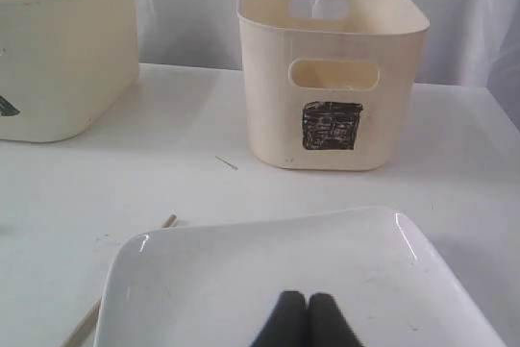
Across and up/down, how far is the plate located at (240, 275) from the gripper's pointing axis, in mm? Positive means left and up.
[+47, -112]

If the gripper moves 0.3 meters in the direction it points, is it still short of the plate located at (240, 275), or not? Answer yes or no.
no

